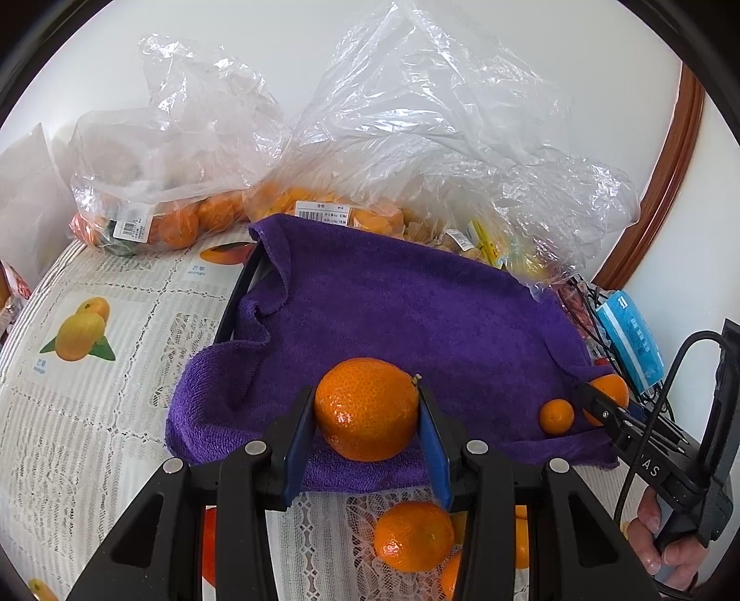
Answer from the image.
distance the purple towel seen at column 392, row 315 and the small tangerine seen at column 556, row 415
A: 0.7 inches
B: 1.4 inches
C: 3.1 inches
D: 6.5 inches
D
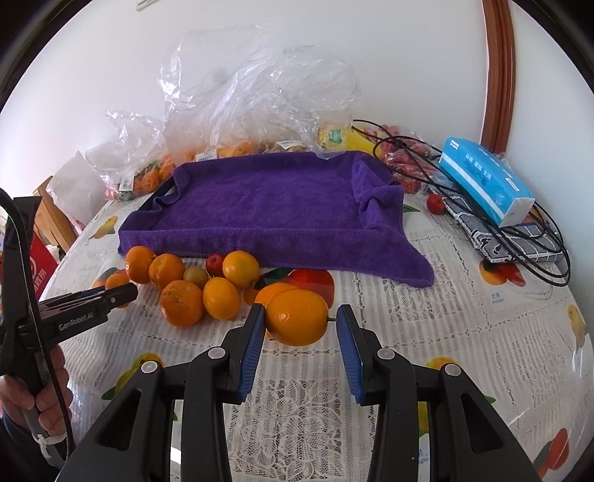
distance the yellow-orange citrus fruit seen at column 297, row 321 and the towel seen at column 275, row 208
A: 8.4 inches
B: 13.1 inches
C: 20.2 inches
A
